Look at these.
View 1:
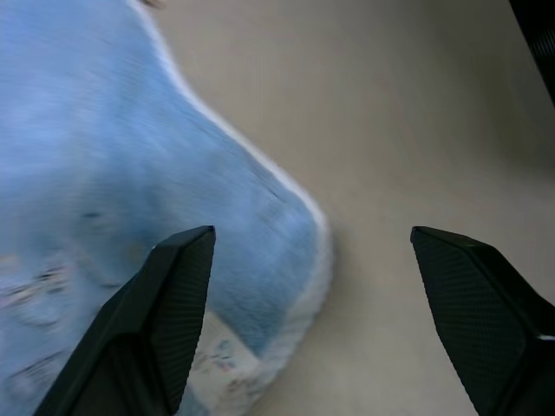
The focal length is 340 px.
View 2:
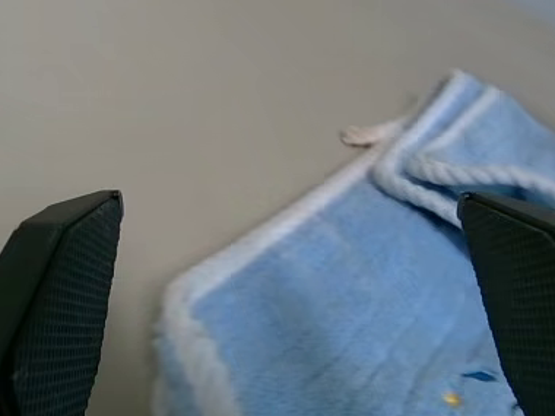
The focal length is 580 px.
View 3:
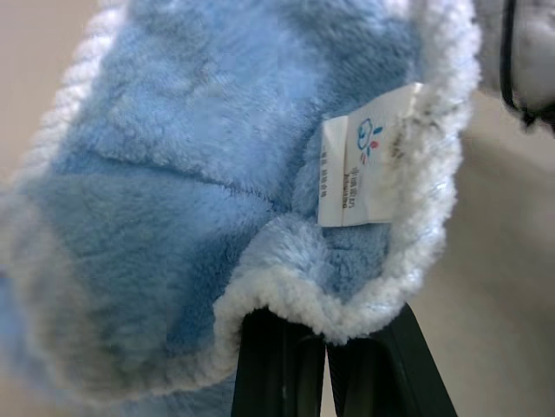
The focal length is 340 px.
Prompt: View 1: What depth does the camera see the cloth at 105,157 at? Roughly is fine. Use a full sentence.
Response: The cloth at 105,157 lies at roughly 152 mm from the camera.

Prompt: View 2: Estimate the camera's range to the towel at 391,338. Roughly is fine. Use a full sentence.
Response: The range from the camera to the towel at 391,338 is 188 mm.

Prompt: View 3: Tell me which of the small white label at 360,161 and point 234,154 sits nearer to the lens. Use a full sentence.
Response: Looking at the small white label at 360,161 and point 234,154, the camera sits closer to the small white label at 360,161.

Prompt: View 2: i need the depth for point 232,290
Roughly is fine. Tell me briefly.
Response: Along the camera's viewing axis, point 232,290 is 174 mm out.

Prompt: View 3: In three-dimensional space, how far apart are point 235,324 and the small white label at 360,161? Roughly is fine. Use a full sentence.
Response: The 3D distance between point 235,324 and the small white label at 360,161 comes to 43 mm.

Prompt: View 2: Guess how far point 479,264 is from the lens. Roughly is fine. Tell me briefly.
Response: The camera depth at point 479,264 is 102 mm.

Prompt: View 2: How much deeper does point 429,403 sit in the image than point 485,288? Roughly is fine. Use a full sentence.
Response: Along the optical axis, point 429,403 lies beyond point 485,288 by 70 mm.

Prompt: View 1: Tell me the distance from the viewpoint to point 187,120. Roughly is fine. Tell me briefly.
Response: The camera sees point 187,120 at a depth of 164 mm.

